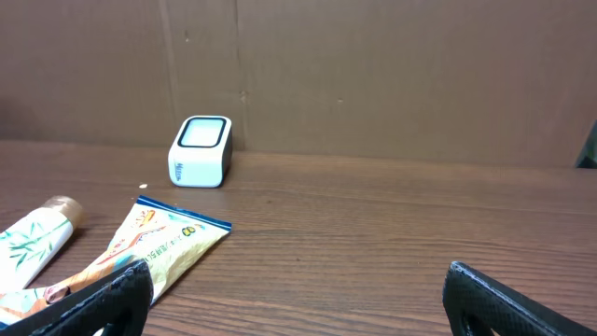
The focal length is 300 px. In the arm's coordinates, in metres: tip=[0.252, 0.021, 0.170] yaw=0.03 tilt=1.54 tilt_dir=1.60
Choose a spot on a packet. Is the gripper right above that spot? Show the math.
Packet: pixel (166, 234)
Going straight down, the gripper lands: below the image
Error right in the image ≈ -0.138 m
Error up in the image ≈ 0.184 m
Image right, in the arm's axes = (cos(yaw), sin(yaw)) = (cos(0.03), sin(0.03)) = (1.000, 0.030)
Image up, in the arm's axes = (-sin(yaw), cos(yaw)) = (-0.030, 1.000)
Move = error right × image right + error up × image up = -0.138 × (1.000, 0.030) + 0.184 × (-0.030, 1.000) = (-0.144, 0.180) m
Target = tip + move = (0.252, 0.021) + (-0.144, 0.180) = (0.108, 0.201) m
Length of the move = √((-0.144)² + 0.180²) = 0.231 m
Lined up (within 0.02 m)? 0.231 ≥ 0.02, so no
